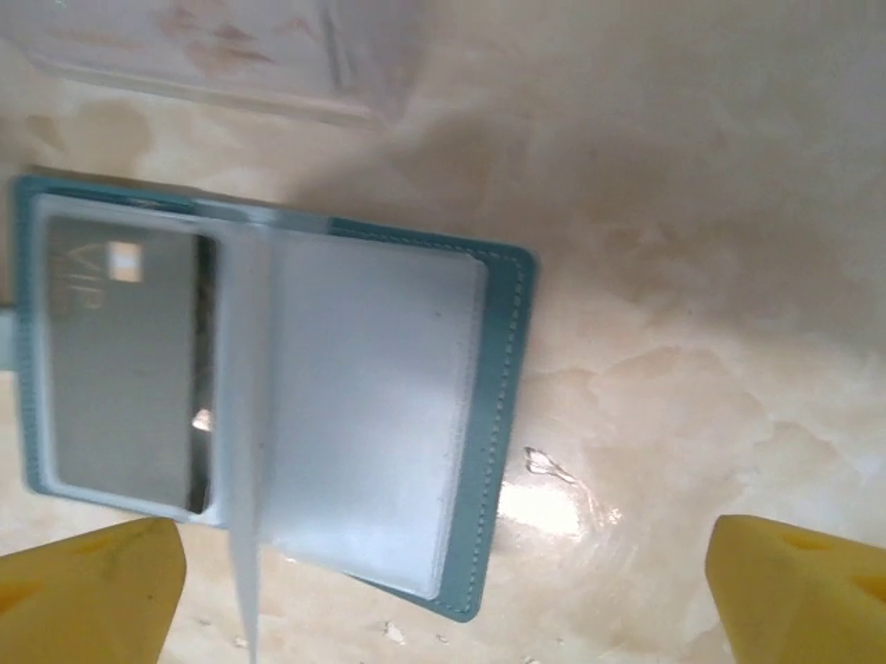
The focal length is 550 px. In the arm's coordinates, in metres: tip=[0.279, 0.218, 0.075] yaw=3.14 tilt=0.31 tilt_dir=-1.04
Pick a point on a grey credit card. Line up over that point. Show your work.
Grey credit card: at (130, 298)
Going straight down, the gripper lands at: (473, 446)
Gap right in the image: about -0.099 m
Gap up in the image: about 0.035 m
Image right, in the arm's axes = (cos(yaw), sin(yaw)) = (cos(3.14), sin(3.14)) = (-1.000, 0.002)
Image up, in the arm's axes = (-sin(yaw), cos(yaw)) = (-0.002, -1.000)
Move = gap right * image right + gap up * image up = -0.099 * (-1.000, 0.002) + 0.035 * (-0.002, -1.000) = (0.099, -0.035) m
Goal = tip + move = (0.279, 0.218) + (0.099, -0.035) = (0.378, 0.183) m
Distance to move = sqrt(0.099^2 + (-0.035)^2) = 0.105 m
Lined up before moving (within 0.02 m)? 0.105 >= 0.02, so no
